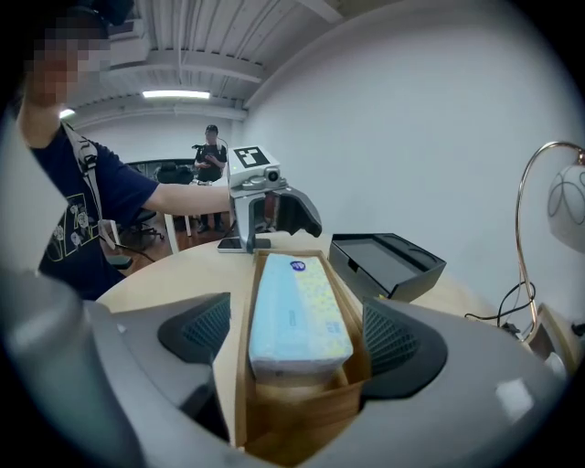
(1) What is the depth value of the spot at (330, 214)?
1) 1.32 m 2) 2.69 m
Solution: 1)
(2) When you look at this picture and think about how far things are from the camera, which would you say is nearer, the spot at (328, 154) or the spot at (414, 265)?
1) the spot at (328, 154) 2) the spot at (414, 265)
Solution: 2)
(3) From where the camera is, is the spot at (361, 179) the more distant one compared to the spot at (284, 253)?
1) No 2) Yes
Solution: 2)
